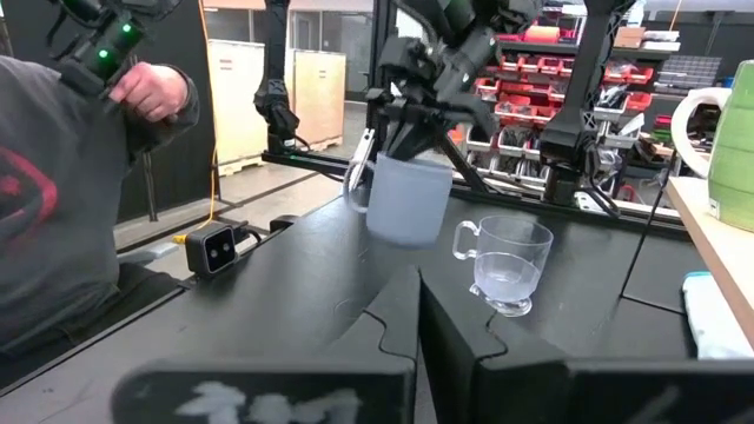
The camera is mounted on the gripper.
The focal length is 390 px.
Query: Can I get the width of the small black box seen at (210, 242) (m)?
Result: 0.052 m.
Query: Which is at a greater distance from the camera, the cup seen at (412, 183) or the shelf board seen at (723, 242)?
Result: The cup.
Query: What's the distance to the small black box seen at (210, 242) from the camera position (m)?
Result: 0.407 m.
